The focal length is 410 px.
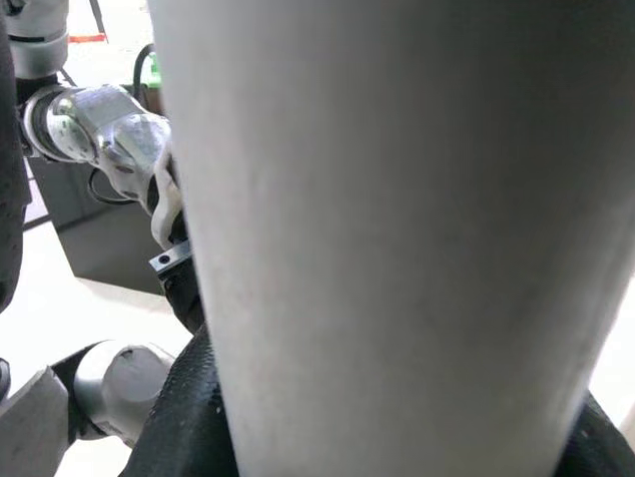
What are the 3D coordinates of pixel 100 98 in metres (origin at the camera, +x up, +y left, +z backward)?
(0.108, 0.167, -0.311)

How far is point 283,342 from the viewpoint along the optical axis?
5.6 cm

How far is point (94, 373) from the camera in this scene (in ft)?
1.07

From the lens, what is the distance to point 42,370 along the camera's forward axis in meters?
0.31

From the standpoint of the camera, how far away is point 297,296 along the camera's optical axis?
52mm

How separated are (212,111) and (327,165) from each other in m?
0.01

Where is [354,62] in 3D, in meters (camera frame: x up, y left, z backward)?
(0.018, -0.004, -0.041)

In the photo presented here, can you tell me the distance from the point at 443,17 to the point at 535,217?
0.94 inches

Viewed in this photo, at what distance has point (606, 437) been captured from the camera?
0.215ft

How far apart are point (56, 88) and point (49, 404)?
24.7 cm

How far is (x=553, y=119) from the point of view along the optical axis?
4.2 cm

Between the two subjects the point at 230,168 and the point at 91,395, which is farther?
the point at 91,395

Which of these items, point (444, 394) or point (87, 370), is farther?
point (87, 370)

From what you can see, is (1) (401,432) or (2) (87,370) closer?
(1) (401,432)

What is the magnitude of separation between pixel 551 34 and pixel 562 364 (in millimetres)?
42

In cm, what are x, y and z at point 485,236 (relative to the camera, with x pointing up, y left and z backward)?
(0.0, -1.9, -4.7)

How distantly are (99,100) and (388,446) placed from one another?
1.102 feet

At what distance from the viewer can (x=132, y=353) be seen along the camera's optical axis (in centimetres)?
34.0

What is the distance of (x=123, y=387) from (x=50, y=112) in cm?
22.4

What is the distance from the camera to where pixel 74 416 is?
32.4 cm

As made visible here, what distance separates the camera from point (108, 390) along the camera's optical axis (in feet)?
1.05
